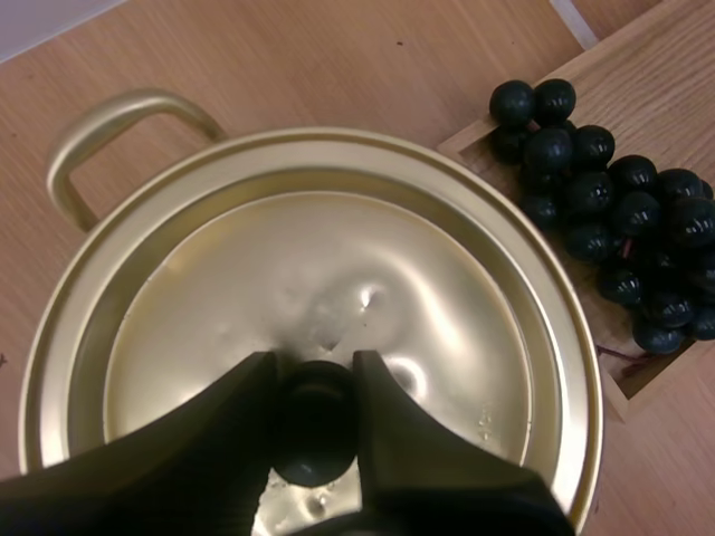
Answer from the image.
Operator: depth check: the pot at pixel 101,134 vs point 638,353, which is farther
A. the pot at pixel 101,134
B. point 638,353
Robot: B. point 638,353
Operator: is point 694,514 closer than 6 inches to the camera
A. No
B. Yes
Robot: A. No
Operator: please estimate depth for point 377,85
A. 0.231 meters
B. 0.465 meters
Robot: A. 0.231 meters
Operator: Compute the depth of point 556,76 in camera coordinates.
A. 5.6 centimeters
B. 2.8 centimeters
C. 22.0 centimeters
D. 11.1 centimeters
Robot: C. 22.0 centimeters
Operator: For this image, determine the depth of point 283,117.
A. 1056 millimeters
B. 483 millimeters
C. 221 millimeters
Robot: C. 221 millimeters
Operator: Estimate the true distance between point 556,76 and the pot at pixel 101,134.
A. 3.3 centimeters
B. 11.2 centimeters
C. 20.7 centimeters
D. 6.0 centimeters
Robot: C. 20.7 centimeters
